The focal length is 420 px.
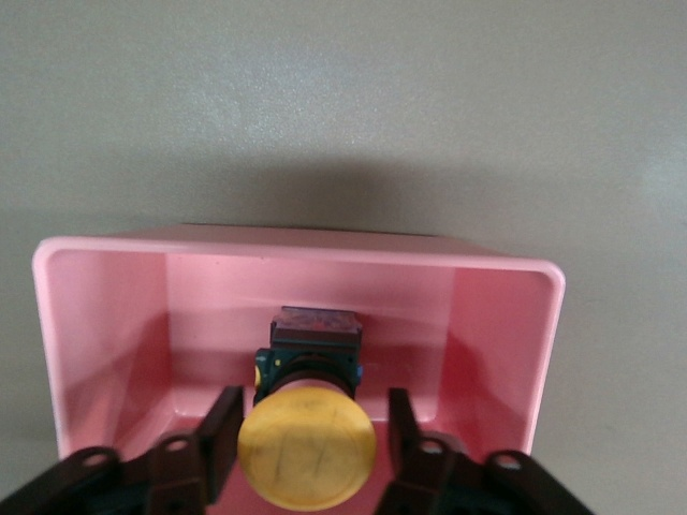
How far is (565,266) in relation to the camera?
195 millimetres

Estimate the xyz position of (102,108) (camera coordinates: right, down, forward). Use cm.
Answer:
(-9.8, -6.1, 16.6)

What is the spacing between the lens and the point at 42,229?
0.17 meters

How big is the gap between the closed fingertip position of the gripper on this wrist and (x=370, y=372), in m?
0.04

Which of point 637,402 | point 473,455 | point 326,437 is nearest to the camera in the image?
point 326,437

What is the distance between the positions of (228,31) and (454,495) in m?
0.18

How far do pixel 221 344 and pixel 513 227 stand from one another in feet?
0.47

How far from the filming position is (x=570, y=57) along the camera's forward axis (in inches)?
6.84

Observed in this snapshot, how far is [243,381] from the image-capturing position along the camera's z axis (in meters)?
0.20

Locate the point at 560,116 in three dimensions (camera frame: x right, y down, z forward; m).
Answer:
(0.093, -0.062, 0.179)

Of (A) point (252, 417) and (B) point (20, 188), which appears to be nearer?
(A) point (252, 417)

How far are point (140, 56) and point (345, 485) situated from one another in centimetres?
17.2

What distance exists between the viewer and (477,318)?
17.0 cm

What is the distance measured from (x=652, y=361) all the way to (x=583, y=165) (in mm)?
109

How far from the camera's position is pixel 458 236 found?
0.19m

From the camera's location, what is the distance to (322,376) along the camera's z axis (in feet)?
0.44

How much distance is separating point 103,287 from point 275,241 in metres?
0.06

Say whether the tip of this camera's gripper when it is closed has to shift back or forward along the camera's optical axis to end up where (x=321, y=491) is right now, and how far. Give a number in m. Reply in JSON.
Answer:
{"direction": "back", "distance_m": 0.047}

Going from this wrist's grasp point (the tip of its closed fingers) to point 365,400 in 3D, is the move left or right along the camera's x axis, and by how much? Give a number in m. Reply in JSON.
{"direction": "right", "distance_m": 0.020}

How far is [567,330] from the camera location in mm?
202

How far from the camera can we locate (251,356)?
0.19m

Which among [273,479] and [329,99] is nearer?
[273,479]

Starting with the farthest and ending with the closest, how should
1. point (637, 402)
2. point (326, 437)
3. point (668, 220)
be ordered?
point (637, 402) → point (668, 220) → point (326, 437)

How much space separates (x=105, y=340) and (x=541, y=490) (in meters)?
0.14

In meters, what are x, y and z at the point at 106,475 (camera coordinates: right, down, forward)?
(-0.060, 0.054, 0.102)

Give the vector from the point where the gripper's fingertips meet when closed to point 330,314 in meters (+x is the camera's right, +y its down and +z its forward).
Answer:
(0.004, -0.035, 0.020)
